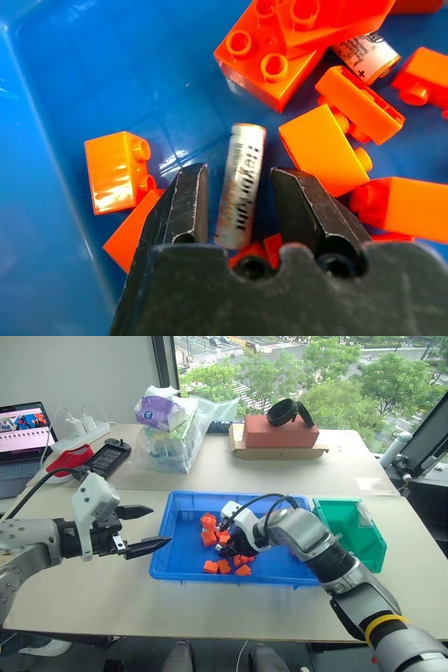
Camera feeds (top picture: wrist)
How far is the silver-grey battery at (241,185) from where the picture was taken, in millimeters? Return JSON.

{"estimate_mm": 99}

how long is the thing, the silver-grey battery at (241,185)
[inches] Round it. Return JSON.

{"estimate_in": 2}

